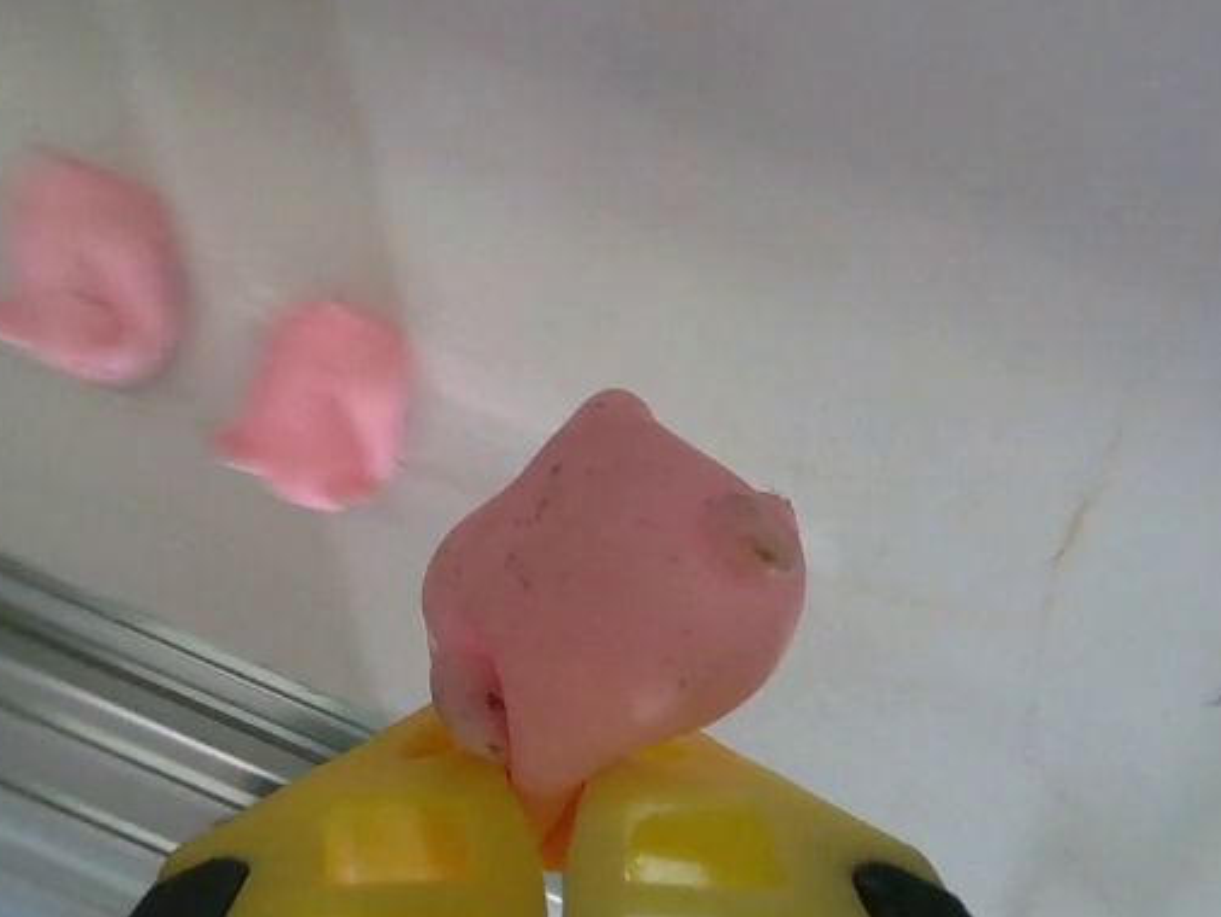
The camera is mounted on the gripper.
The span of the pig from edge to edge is 31 millimetres.
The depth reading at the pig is 74 millimetres.
